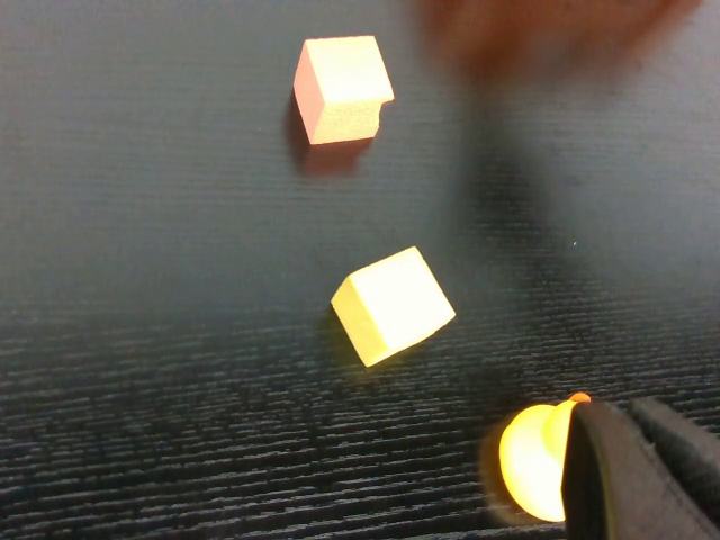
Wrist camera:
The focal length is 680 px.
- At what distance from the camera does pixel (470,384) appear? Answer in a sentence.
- The distance between the lens and pixel (470,384) is 330 mm.
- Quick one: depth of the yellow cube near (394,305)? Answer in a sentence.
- Measured from the camera, the yellow cube near (394,305) is 296 mm away.
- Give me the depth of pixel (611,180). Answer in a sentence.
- Pixel (611,180) has a depth from the camera of 407 mm.
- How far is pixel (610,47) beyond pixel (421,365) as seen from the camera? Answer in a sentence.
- The depth of pixel (610,47) minus the depth of pixel (421,365) comes out to 124 mm.
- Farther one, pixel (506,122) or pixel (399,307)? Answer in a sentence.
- Of the pair pixel (506,122) and pixel (399,307), the one farther out is pixel (506,122).
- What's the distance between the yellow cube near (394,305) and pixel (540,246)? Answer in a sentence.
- Between the yellow cube near (394,305) and pixel (540,246), the distance is 119 mm.
